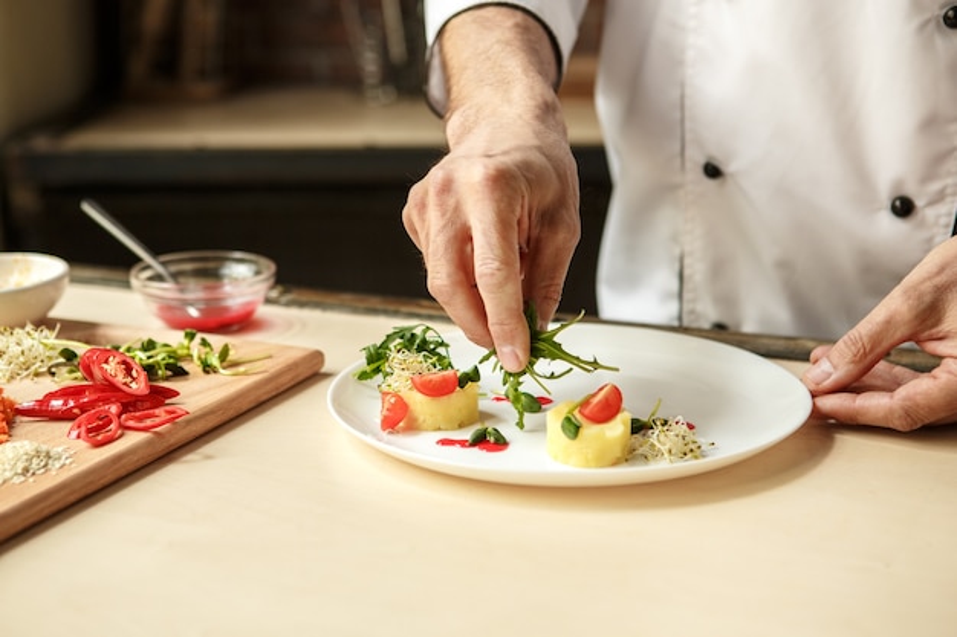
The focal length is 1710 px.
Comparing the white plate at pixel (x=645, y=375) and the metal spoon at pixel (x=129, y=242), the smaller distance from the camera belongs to the white plate.
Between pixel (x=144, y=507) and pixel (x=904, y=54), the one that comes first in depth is pixel (x=144, y=507).
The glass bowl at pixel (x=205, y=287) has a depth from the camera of 1.22 metres.
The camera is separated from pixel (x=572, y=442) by 0.96 metres.
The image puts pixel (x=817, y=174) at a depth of 1.27 metres.
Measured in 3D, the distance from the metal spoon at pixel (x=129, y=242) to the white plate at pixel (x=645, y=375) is 0.43 metres.
